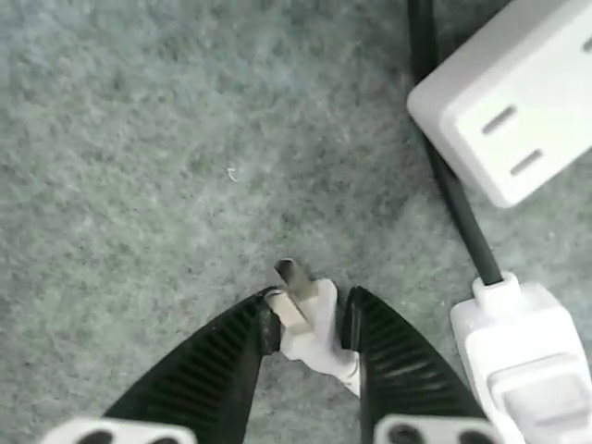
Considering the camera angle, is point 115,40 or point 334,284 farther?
point 334,284

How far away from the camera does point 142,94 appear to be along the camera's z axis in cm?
10.0

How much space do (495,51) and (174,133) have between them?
0.243 feet

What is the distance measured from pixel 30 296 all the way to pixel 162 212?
52 mm

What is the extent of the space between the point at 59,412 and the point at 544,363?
0.158 meters

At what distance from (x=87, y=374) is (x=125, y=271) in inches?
1.80

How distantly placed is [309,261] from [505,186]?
5.6 centimetres

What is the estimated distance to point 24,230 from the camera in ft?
0.380

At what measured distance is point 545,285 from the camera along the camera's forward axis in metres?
0.126

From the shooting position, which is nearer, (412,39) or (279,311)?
(412,39)

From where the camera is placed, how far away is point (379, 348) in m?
0.098

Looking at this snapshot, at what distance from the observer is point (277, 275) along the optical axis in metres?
0.123

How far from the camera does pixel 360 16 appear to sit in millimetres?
92

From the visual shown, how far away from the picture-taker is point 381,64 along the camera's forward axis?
97mm

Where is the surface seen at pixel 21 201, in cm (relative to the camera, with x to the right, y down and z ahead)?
(-7.6, -0.6, 11.2)

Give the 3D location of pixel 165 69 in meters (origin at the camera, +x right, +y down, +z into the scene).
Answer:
(-0.032, -0.035, 0.097)

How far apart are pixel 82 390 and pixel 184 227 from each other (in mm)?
77

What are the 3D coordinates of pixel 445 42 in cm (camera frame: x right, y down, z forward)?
(3.2, -4.1, 9.5)

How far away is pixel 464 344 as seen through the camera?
113 millimetres

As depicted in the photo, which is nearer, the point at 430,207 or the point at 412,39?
the point at 412,39

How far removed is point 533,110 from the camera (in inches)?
3.16
